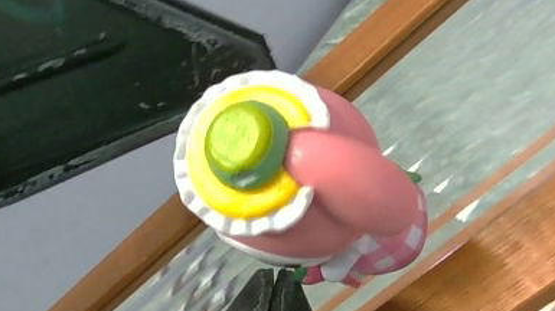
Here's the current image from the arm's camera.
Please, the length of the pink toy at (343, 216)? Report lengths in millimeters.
Roughly 57 millimetres at its longest.

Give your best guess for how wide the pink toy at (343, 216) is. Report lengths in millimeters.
About 36 millimetres, judging by the image.

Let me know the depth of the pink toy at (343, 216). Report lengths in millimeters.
The depth is 106 millimetres.

